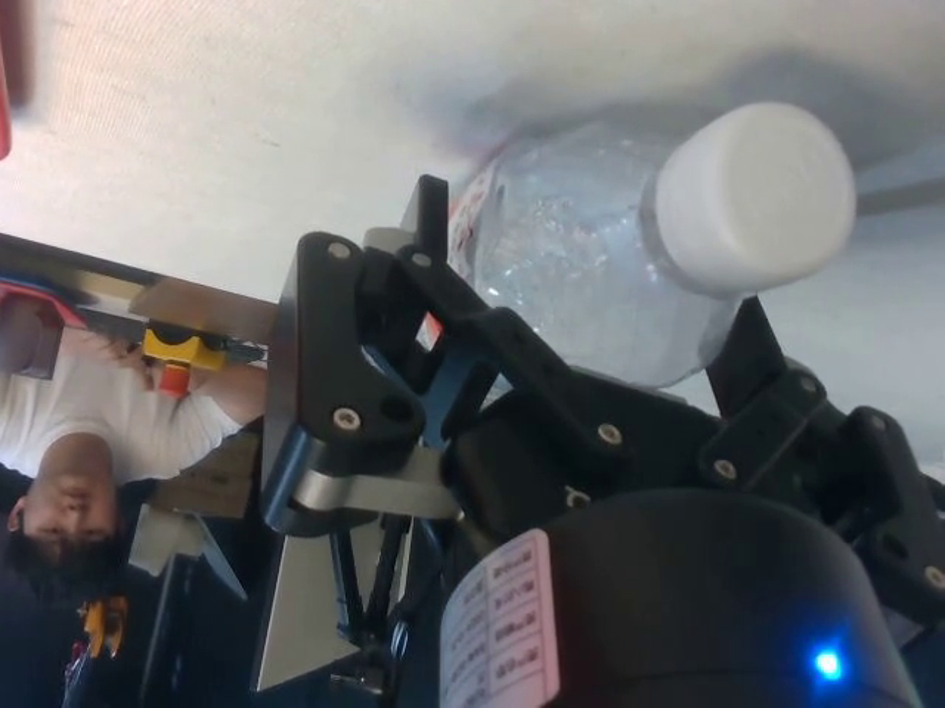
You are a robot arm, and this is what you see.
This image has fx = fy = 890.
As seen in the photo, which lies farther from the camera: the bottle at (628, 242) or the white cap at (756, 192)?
the bottle

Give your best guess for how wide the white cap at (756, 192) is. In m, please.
0.034 m

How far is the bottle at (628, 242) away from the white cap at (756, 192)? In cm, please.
3.7 cm

